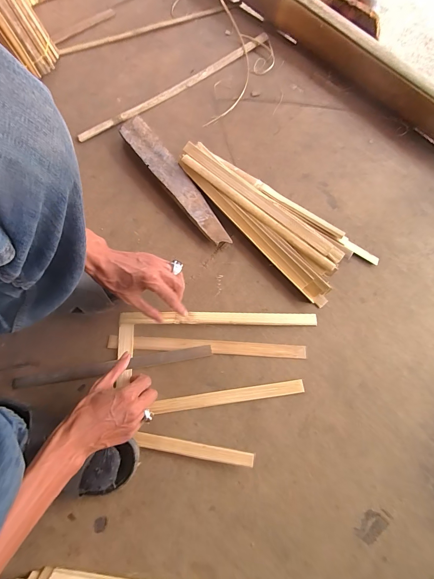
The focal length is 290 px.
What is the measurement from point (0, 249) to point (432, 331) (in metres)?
0.614

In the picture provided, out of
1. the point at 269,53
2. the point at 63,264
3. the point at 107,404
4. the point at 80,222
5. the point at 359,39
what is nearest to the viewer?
the point at 80,222

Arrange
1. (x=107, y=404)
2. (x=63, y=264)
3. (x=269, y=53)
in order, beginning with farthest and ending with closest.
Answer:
(x=269, y=53)
(x=107, y=404)
(x=63, y=264)

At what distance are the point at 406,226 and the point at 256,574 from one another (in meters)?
0.625

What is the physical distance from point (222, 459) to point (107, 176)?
1.852 feet

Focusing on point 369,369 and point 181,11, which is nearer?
point 369,369

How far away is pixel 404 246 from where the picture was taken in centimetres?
53.5

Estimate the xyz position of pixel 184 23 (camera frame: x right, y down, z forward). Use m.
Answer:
(-0.079, -0.639, 0.660)

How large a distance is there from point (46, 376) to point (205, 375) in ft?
0.863

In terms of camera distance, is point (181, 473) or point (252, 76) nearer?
point (181, 473)

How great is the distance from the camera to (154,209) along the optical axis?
554mm

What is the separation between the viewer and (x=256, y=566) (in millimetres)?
432

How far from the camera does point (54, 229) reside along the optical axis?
0.692 ft

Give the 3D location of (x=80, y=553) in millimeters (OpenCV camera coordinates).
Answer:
(-206, 397, 444)

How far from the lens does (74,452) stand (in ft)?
1.190

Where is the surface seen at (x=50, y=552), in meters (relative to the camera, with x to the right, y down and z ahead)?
(-0.248, 0.392, 0.441)

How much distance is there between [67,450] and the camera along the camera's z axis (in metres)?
0.356

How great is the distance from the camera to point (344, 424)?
1.552 ft

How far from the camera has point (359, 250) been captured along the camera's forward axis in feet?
1.739

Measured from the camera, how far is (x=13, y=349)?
1.673 ft

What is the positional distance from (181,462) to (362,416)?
304 mm

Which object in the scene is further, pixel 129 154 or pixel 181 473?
pixel 129 154

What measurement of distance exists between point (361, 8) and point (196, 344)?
2.542ft
